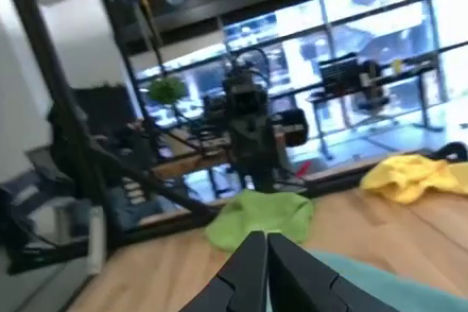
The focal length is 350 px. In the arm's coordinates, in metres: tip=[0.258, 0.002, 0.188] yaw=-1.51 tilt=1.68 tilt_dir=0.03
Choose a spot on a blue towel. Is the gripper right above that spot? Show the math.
Blue towel: at (423, 301)
Going straight down, the gripper lands: below the image
Gap right in the image ≈ 0.134 m
Gap up in the image ≈ 0.217 m
Image right, in the arm's axes = (cos(yaw), sin(yaw)) = (cos(-1.51), sin(-1.51)) = (0.061, -0.998)
Image up, in the arm's axes = (-sin(yaw), cos(yaw)) = (0.998, 0.061)
Move = gap right × image right + gap up × image up = 0.134 × (0.061, -0.998) + 0.217 × (0.998, 0.061) = (0.225, -0.120) m
Target = tip + move = (0.258, 0.002) + (0.225, -0.120) = (0.483, -0.118) m
Length of the move = √(0.225² + (-0.120)²) = 0.255 m
Lined up (within 0.02 m)? 0.255 ≥ 0.02, so no
